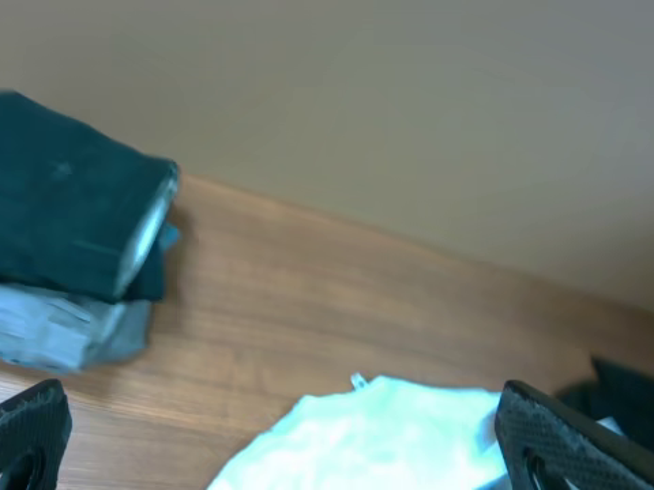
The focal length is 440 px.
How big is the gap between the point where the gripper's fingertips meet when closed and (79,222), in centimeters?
39.9

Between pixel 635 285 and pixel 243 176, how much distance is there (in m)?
0.785

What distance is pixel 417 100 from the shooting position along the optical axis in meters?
0.589

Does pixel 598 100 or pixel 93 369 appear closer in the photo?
pixel 93 369

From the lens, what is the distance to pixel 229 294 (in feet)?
1.891

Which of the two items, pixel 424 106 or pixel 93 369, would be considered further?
pixel 424 106

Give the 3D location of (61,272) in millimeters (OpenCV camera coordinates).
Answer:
(-242, 26, 382)

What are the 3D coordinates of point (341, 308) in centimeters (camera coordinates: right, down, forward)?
(1.9, 9.1, 64.0)

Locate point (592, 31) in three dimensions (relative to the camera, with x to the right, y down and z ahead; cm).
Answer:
(29.8, -24.2, 52.5)

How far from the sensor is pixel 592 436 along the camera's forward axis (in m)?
0.072

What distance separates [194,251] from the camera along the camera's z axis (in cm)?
59.3

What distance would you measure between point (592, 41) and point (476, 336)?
1.406ft

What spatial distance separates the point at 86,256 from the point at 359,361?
36.5 cm

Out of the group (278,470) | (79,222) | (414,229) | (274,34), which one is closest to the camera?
(79,222)

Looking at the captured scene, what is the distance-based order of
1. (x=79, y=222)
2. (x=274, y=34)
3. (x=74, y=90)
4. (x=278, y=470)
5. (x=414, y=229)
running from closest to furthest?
(x=79, y=222)
(x=278, y=470)
(x=274, y=34)
(x=74, y=90)
(x=414, y=229)

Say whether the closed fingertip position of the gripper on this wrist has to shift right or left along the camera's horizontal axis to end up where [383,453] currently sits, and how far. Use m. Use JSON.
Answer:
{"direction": "right", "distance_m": 0.076}

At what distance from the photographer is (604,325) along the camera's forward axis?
87.8 cm

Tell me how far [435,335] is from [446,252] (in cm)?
18.8

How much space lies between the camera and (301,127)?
2.024ft

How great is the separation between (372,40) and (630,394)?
696 millimetres

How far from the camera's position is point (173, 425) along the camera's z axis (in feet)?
1.474

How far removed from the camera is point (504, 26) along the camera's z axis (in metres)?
0.518

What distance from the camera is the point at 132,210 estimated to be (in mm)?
456

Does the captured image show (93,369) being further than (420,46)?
No

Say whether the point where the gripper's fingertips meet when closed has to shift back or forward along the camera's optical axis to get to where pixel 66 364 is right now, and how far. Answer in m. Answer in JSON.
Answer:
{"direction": "forward", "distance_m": 0.281}

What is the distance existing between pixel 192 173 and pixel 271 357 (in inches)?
12.52

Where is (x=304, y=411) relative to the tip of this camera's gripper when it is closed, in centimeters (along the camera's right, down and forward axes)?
(-1.8, 16.3, 42.6)
